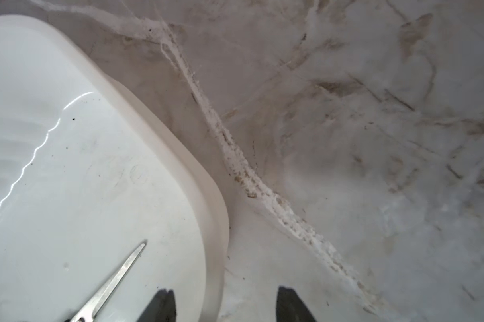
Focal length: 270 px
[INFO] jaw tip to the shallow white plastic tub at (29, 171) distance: 17 cm
